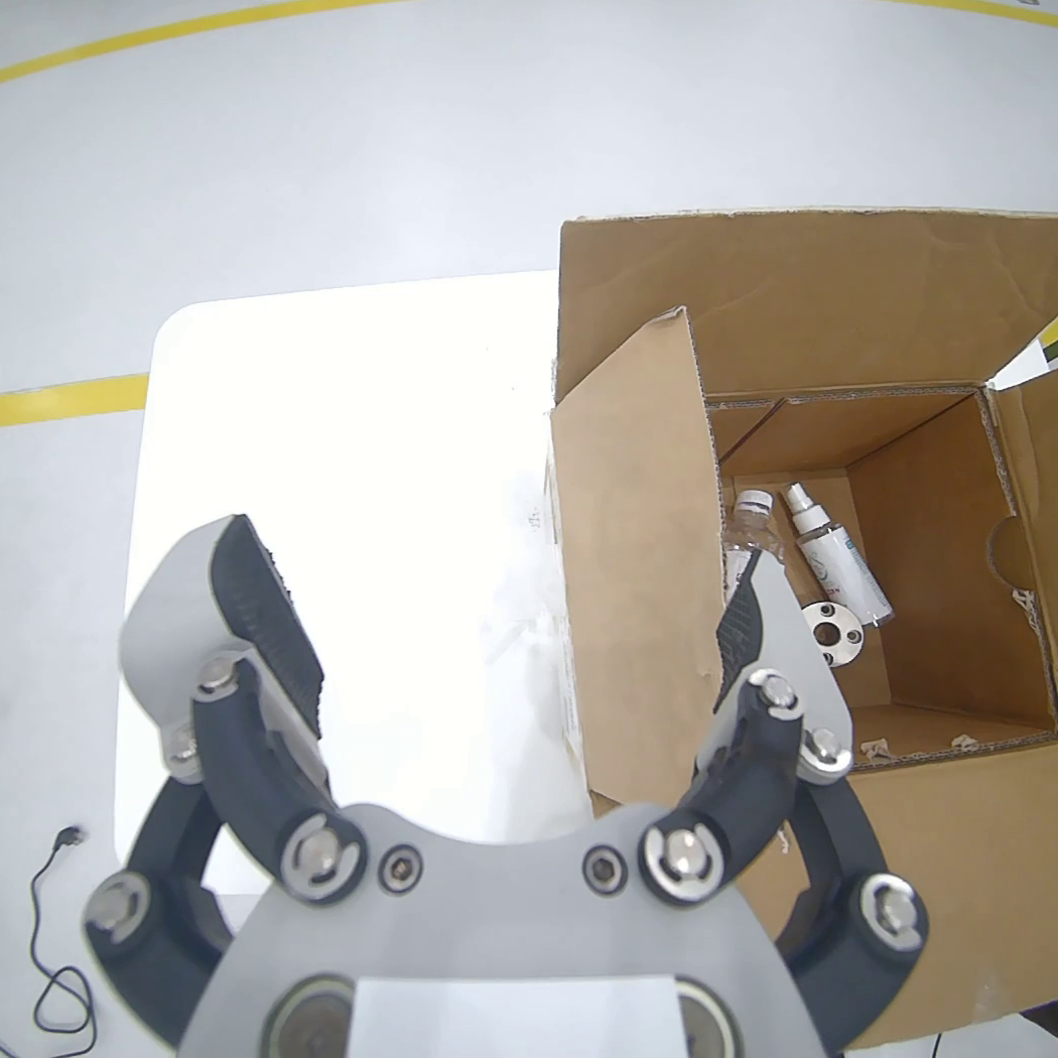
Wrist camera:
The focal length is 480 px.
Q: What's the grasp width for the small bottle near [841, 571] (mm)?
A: roughly 40 mm
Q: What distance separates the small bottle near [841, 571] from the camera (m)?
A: It's about 0.409 m away.
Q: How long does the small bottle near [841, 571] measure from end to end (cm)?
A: I'd say 13.9 cm.
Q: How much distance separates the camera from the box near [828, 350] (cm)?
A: 28.3 cm, roughly.
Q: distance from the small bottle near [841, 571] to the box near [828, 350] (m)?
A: Roughly 0.215 m in a straight line.
